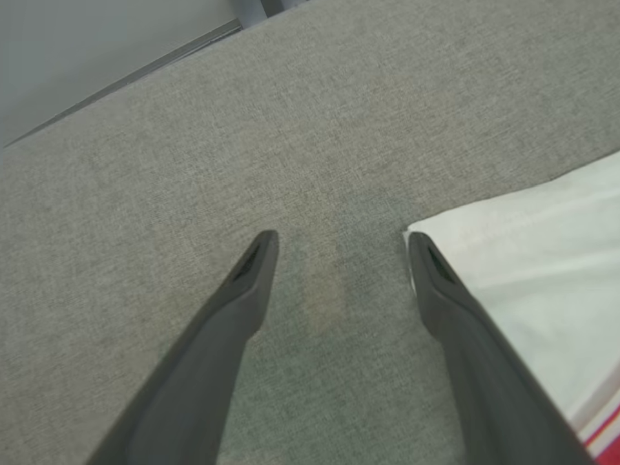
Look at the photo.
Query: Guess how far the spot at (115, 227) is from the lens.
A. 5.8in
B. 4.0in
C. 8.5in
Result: A
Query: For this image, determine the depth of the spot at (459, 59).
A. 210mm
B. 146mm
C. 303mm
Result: B
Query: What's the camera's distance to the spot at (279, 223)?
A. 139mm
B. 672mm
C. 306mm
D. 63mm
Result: A
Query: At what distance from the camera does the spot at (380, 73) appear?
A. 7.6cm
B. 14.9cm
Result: B
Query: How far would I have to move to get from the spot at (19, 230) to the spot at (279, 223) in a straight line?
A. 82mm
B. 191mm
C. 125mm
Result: C
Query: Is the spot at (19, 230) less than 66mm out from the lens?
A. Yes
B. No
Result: B
